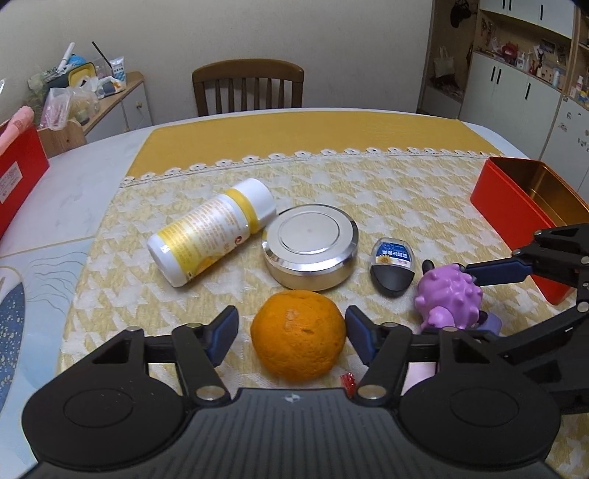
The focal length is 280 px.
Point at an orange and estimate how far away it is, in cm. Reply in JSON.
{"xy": [298, 333], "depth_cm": 12.7}
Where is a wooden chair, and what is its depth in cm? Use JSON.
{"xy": [248, 69], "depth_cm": 87.2}
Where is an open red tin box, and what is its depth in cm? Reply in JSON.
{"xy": [526, 210], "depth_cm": 21.1}
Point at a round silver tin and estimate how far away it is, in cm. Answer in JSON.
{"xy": [311, 244], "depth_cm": 20.5}
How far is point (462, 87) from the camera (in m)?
2.12
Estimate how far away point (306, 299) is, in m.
0.14
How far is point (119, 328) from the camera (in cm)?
17.9
